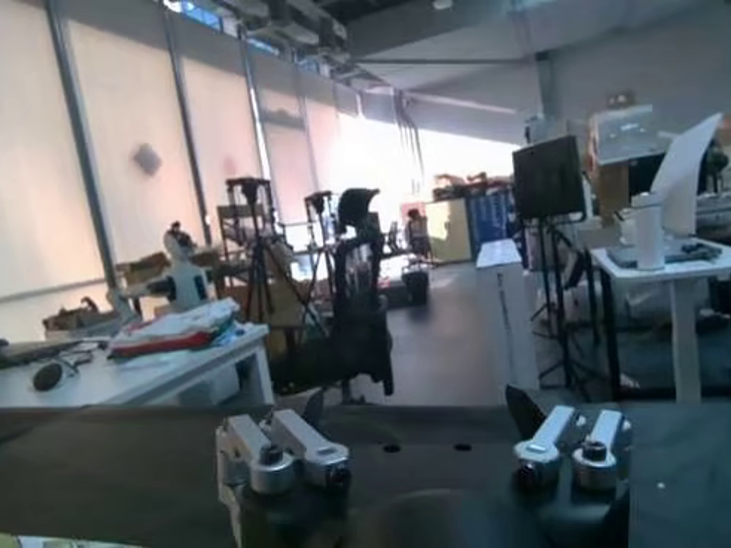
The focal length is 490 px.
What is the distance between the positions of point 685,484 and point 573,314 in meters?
3.352

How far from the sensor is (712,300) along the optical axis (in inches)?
126.97

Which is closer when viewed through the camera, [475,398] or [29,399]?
[29,399]

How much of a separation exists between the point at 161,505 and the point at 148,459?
13.6 centimetres

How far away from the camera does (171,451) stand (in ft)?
2.150

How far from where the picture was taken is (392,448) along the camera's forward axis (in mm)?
559

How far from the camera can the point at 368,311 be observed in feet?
7.274

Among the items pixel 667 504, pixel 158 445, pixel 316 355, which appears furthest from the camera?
pixel 316 355

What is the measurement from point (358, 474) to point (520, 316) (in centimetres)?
81.6

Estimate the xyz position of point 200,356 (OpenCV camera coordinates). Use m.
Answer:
(-0.401, 0.201, 1.214)

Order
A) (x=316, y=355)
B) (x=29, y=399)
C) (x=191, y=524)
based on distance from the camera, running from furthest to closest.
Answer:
(x=316, y=355)
(x=29, y=399)
(x=191, y=524)

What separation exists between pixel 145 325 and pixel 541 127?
3410mm

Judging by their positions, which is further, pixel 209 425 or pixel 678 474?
pixel 209 425

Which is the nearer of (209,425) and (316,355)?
(209,425)

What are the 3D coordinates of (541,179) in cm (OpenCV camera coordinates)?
(78.3, -42.0, 214.4)

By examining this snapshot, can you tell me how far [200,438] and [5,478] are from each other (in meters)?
0.254

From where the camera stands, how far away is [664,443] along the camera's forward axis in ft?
1.512

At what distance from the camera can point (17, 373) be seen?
1343 mm

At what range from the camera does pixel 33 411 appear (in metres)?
0.954

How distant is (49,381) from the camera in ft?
3.631

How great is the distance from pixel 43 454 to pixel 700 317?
11.886ft

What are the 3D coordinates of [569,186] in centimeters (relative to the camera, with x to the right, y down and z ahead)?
(86.1, -36.7, 202.3)

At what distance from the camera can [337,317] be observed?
2.099 meters
